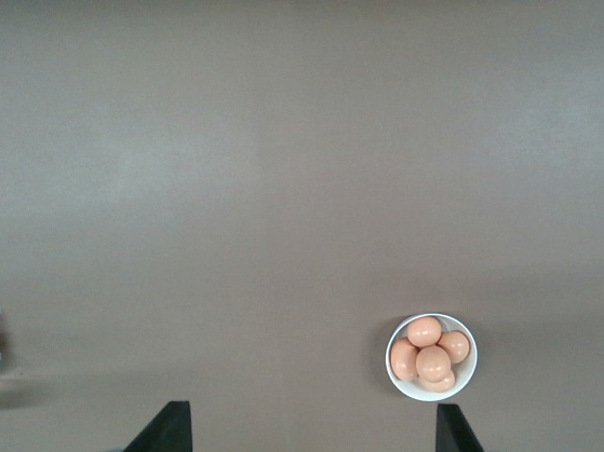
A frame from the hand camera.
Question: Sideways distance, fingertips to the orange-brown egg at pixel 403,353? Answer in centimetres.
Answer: right: 9.0

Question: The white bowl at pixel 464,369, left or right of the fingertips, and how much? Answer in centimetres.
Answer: right: 17.1

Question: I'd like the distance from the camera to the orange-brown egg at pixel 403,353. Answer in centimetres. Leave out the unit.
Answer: 54.1

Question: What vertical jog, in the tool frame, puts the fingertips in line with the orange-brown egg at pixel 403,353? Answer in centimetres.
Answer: down: 10.3

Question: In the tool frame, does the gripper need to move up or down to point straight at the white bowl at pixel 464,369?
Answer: down

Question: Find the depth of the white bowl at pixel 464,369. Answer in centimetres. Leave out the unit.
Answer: 55.0

